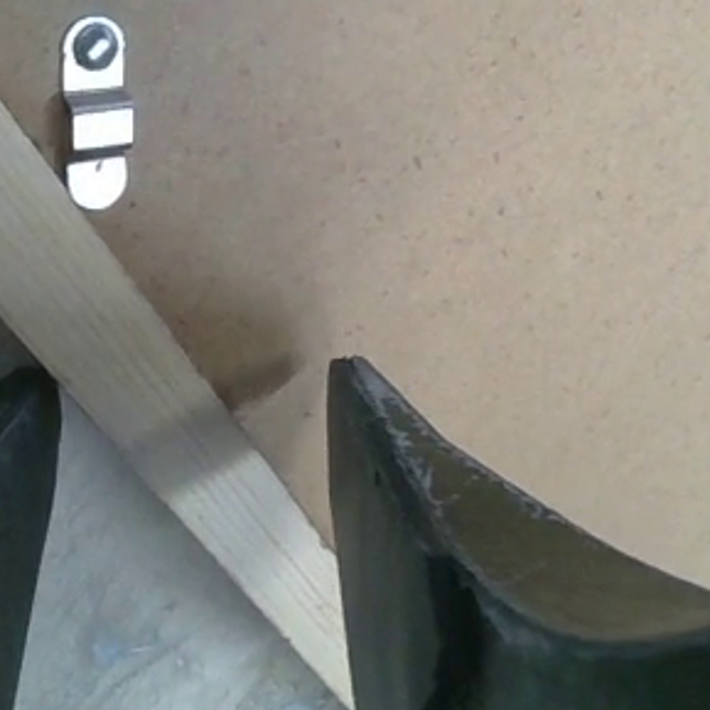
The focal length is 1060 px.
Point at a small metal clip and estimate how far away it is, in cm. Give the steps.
Pixel: (104, 114)
Edge pixels: (95, 15), (101, 207)
Apparent size = √((101 − 95)² + (207 − 15)²) = 192 px
Real size ≈ 2.4 cm
Depth = focal length × real size / apparent size = 1060 × 2.4 / 192 = 13.2 cm
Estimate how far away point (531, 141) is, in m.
0.172
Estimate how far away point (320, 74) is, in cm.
14.5
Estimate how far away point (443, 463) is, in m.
0.103
